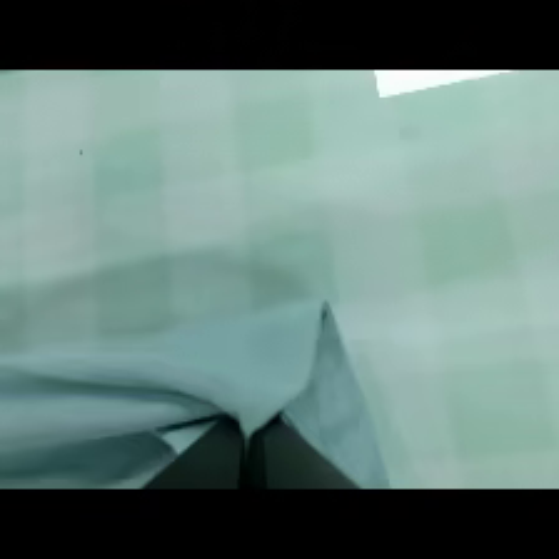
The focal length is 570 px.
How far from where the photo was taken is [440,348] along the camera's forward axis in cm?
25.0

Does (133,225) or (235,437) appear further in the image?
(133,225)

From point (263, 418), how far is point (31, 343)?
0.525 ft

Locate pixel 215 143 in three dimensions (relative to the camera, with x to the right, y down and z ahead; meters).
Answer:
(-0.014, -0.087, 0.299)

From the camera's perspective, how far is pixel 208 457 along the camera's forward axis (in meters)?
0.147

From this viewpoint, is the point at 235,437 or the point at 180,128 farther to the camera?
the point at 180,128

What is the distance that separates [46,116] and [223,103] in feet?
0.335

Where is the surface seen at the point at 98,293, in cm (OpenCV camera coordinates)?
(-7.3, -0.9, 29.1)

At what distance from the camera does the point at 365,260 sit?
267 millimetres

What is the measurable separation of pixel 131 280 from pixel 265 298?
7.0 cm

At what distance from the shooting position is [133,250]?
29.3 cm

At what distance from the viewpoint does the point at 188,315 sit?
279mm

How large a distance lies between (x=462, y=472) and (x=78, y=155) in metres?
0.248

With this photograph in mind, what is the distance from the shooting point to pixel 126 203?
0.299 m

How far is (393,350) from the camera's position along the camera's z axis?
25.4 cm

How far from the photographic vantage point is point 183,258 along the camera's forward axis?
0.287 m

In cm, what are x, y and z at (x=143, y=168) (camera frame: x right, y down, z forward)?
(-5.2, -7.5, 30.2)

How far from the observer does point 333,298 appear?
0.267 meters

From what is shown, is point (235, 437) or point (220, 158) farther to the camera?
point (220, 158)

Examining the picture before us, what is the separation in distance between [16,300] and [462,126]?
0.787 feet

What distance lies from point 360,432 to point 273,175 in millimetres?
132
